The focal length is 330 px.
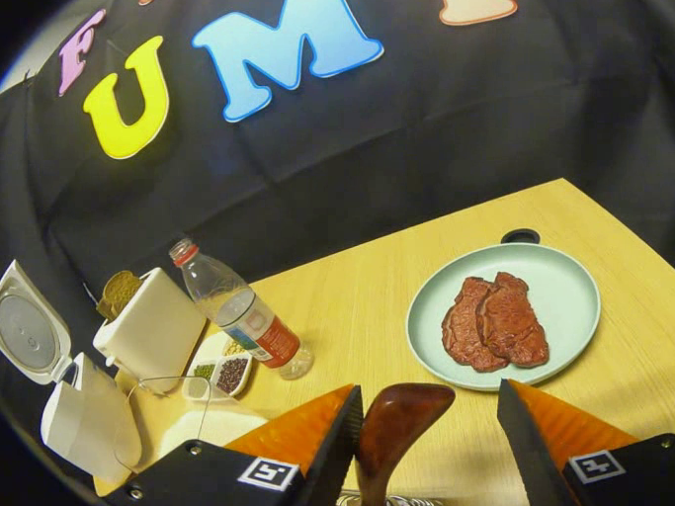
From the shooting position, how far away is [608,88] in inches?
14.16

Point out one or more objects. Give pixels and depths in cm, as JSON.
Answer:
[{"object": "wooden spoon", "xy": [388, 445], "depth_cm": 10.6}]

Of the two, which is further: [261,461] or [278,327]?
[278,327]

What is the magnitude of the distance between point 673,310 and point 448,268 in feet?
0.86

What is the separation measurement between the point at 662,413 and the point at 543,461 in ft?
0.62

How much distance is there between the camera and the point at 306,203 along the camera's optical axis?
25.36 inches

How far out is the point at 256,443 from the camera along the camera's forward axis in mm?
97

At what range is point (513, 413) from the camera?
0.10 metres

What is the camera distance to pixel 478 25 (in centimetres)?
39.1

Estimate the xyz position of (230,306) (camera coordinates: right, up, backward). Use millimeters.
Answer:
(-115, -62, -319)

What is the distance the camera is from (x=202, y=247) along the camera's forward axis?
74.2 cm

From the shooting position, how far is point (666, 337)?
0.15 meters

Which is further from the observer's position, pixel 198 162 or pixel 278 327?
pixel 198 162

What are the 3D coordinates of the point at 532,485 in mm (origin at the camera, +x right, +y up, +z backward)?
(56, -91, -63)

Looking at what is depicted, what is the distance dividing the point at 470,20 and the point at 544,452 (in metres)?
0.66

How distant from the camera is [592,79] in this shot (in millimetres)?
367

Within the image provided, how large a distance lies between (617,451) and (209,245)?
2.619 feet

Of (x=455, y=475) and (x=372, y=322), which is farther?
(x=372, y=322)
